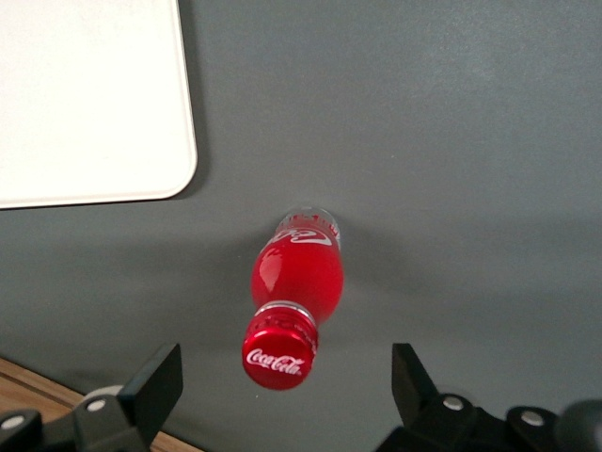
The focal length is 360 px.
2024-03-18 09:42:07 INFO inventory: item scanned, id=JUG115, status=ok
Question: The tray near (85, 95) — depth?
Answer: 288 millimetres

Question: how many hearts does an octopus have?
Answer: three hearts

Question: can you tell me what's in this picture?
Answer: a red coca-cola bottle is on a grey surface between two black gripper fingers, with a flat white object in the top left and some wood in the bottom left.

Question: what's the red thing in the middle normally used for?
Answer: it's used for holding a soft drink.

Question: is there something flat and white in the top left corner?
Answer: yes, there is

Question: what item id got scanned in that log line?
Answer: the scanned item id was JUG115.

